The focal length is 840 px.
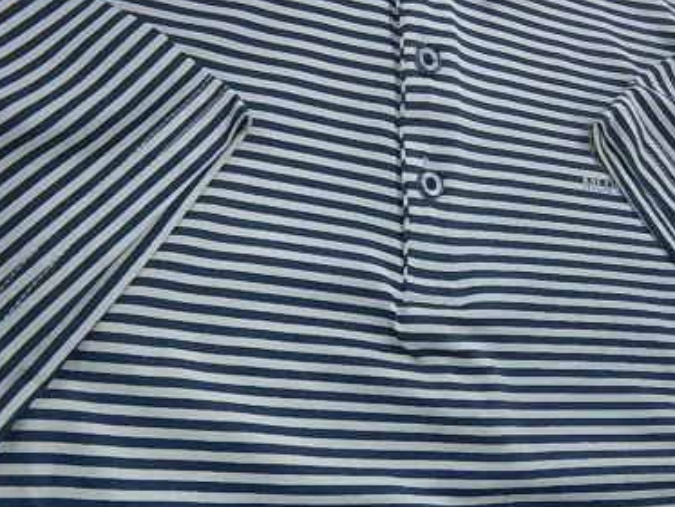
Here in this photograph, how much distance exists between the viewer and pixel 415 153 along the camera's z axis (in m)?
0.322

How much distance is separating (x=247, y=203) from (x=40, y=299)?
7.6cm

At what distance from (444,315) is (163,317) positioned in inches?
4.12

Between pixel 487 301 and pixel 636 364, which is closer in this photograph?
pixel 487 301

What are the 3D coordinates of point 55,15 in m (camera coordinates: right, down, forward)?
(-0.095, -0.080, 0.279)

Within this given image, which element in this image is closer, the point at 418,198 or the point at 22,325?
the point at 22,325

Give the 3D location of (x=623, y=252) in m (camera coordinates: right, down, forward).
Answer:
(0.122, -0.001, 0.360)

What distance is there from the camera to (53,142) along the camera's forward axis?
268mm

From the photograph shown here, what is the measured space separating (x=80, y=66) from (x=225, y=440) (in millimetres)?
132

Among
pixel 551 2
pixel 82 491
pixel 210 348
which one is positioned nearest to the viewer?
pixel 82 491

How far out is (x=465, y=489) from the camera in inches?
11.98

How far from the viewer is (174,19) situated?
0.297m

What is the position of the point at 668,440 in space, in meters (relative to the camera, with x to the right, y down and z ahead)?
(0.134, 0.076, 0.347)

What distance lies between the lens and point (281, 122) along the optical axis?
30.6 centimetres

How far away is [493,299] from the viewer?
0.325 meters

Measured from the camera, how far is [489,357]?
0.319 meters

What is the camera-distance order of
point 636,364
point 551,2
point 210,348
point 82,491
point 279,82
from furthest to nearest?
point 551,2 > point 636,364 > point 279,82 > point 210,348 > point 82,491

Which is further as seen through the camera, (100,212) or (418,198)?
(418,198)

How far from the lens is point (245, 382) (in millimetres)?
280

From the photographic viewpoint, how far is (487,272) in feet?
1.071

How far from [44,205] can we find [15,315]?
36mm

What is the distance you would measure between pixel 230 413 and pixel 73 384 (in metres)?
0.051

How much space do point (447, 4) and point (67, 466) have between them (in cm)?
22.7
